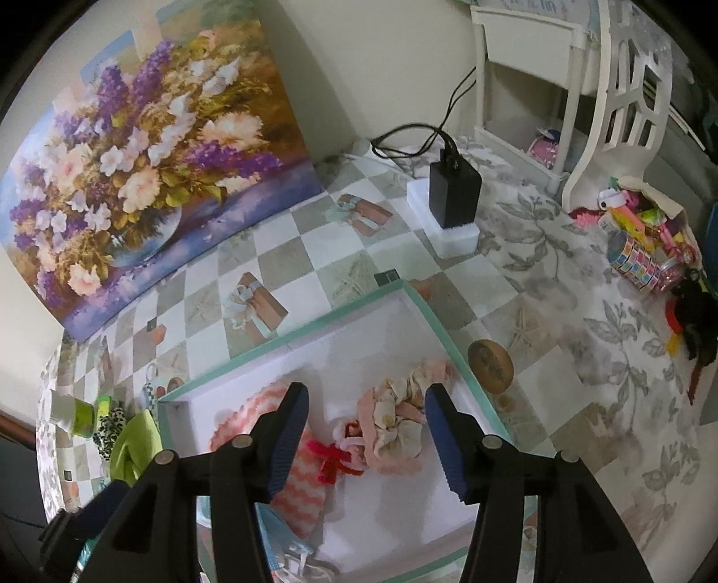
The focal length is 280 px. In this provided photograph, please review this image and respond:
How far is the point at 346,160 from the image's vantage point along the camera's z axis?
412mm

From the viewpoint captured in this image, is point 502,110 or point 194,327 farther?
point 502,110

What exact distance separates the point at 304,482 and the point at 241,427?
7.5 cm

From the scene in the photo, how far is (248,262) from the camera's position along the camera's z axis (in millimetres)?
333

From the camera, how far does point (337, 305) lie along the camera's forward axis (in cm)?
28.1

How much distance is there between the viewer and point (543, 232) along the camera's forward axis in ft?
0.96

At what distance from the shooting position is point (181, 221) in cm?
32.2

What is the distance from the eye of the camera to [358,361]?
9.74 inches

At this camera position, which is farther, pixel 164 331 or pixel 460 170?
pixel 164 331

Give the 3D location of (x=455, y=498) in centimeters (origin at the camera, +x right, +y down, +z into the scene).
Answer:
(7.4, 14.8, 17.9)

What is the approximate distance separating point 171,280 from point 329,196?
0.913ft

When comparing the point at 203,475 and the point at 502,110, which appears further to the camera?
the point at 502,110

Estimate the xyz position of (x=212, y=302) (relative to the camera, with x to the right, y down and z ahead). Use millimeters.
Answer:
(-192, -17, 312)

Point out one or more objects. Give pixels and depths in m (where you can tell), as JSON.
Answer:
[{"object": "lime-green cloth", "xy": [135, 449]}, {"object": "white power strip", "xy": [455, 241], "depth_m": 0.272}, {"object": "red bow", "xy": [330, 460], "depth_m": 0.192}, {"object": "pale floral scrunchie", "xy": [397, 422], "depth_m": 0.186}, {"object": "white shelf", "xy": [561, 90]}, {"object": "orange-and-white zigzag cloth", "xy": [301, 485], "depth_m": 0.191}]

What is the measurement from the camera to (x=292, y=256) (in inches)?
12.66

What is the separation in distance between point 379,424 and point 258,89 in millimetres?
397

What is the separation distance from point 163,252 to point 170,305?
3.57 inches

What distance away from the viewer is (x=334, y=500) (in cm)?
19.2
